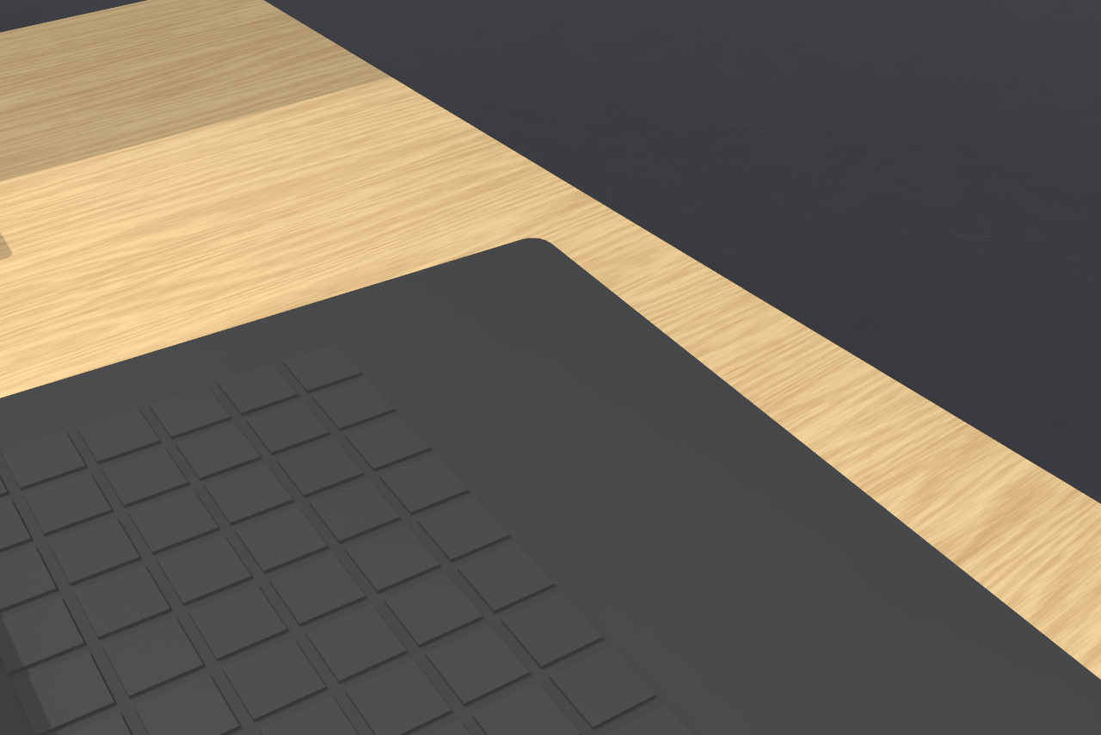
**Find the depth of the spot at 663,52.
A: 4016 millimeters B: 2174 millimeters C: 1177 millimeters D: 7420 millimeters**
B

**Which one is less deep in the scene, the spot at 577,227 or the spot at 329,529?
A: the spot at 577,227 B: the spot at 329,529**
B

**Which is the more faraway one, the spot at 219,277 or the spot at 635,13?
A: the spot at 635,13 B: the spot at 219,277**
A

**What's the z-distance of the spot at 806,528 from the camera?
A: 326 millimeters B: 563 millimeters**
A

